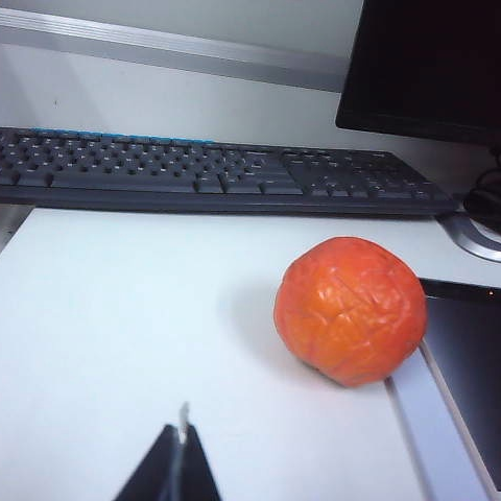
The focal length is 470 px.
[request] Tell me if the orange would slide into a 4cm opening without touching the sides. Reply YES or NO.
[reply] NO
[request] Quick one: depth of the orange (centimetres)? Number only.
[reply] 21.8
